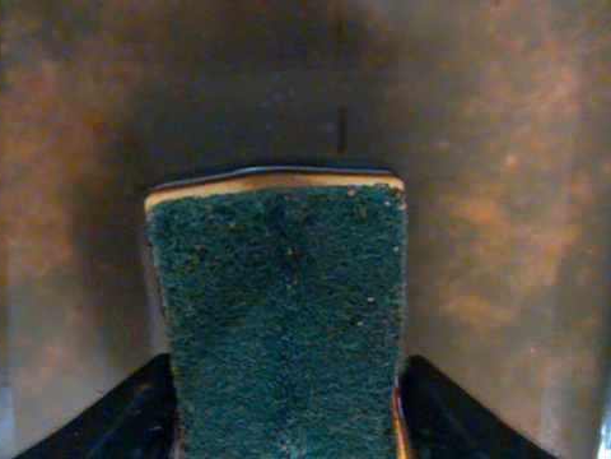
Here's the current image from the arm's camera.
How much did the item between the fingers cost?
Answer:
Can't tell from the photo
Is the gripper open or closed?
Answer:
Open, around a sponge
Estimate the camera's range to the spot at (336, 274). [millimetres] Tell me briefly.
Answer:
Depth: 78 mm.
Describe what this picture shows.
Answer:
A scouring sponge with a dark green top and a yellowish edge sits between two dark gripper fingers above a worn, brownish surface.
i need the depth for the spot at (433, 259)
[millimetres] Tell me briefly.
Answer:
Looks like 108 mm.
